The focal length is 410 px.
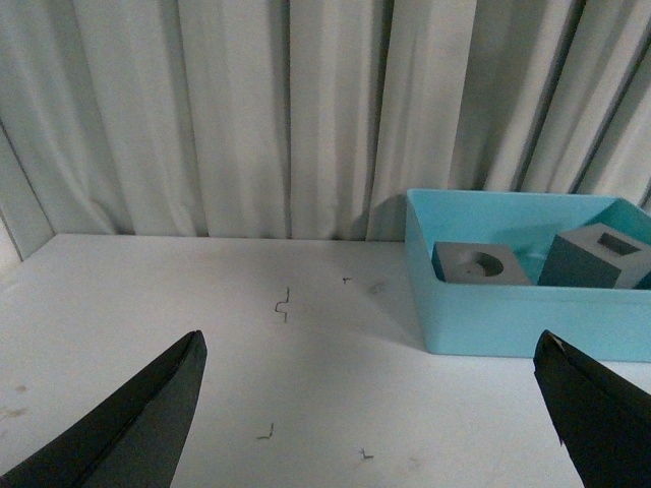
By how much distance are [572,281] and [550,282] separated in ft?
0.098

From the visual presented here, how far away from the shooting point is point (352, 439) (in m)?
0.366

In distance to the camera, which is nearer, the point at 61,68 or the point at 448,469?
the point at 448,469

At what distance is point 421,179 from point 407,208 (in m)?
0.050

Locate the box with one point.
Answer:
(509, 327)

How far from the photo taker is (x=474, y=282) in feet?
1.441

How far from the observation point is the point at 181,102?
21.65 inches

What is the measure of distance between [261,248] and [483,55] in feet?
1.345

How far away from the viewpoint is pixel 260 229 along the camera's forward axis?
65.5 centimetres

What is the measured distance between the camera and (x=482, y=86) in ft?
1.770

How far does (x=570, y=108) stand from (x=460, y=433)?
0.440 meters

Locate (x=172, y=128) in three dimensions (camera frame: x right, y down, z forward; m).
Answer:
(-0.213, -0.170, 0.564)

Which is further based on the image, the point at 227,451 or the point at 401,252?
the point at 401,252

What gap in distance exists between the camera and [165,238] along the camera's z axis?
25.93 inches

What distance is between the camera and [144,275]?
22.57 inches

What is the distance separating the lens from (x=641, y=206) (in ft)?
2.013

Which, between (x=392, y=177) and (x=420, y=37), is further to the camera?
(x=392, y=177)

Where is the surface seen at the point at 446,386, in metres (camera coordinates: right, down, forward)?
(0.125, 0.141, 0.418)
